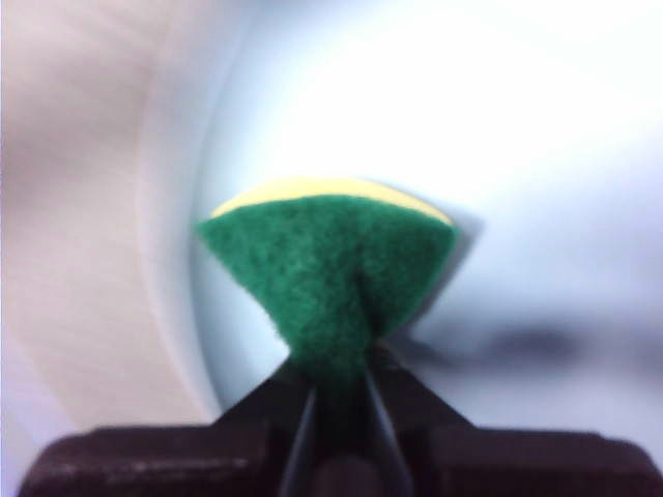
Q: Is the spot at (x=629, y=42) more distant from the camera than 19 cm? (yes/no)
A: No.
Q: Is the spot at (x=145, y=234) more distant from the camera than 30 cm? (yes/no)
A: No.
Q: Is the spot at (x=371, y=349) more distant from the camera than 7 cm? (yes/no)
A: Yes.
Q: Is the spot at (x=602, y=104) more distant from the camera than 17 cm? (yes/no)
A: No.
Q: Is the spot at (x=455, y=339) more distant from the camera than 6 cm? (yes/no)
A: Yes.
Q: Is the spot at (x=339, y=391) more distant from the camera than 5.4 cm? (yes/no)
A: Yes.
